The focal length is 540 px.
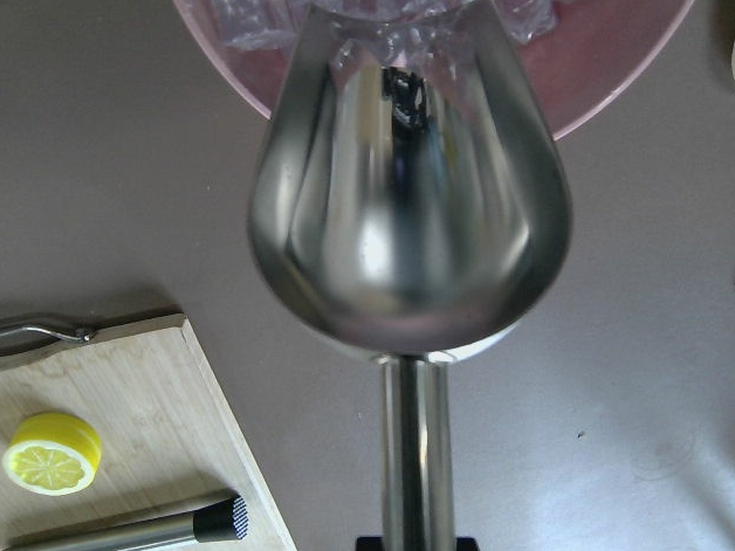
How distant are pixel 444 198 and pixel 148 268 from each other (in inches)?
10.38

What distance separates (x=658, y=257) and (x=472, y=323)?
306 mm

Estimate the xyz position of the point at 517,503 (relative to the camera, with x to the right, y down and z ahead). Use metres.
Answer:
(0.140, 0.212, 0.504)

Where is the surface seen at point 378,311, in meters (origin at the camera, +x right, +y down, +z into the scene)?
(0.003, 0.008, 0.124)

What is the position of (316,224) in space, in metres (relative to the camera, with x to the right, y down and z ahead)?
(-0.013, -0.013, 0.134)

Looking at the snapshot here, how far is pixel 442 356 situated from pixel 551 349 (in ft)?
1.025

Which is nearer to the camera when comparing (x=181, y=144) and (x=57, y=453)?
(x=181, y=144)

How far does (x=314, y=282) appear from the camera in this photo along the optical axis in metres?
0.131

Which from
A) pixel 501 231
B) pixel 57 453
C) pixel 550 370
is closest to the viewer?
pixel 501 231

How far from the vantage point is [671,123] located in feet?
1.060

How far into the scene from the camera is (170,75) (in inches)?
11.14

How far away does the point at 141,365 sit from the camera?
1.174ft

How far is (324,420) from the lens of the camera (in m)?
0.424

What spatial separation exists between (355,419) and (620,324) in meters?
0.214

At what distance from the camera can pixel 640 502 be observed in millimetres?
521

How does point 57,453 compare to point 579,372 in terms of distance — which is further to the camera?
point 579,372

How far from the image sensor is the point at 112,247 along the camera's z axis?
331mm

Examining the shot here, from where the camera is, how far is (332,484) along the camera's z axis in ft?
1.526

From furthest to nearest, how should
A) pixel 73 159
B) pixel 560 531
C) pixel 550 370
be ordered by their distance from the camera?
pixel 560 531, pixel 550 370, pixel 73 159

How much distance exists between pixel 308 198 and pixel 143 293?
0.251 metres

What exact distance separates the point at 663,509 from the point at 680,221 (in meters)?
0.328

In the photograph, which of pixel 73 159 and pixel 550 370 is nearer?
pixel 73 159

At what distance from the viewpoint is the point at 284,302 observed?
5.42 inches
